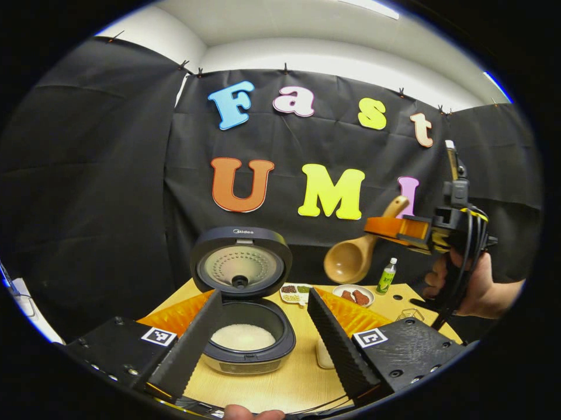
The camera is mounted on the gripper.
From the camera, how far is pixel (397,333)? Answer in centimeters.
5.7 centimeters
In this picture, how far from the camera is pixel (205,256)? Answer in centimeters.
33.7 centimeters
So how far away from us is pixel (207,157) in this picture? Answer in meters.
0.867 meters
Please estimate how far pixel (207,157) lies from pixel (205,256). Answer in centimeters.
70.9 centimeters
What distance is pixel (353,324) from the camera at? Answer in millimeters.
82 millimeters
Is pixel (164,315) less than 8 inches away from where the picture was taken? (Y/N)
Y
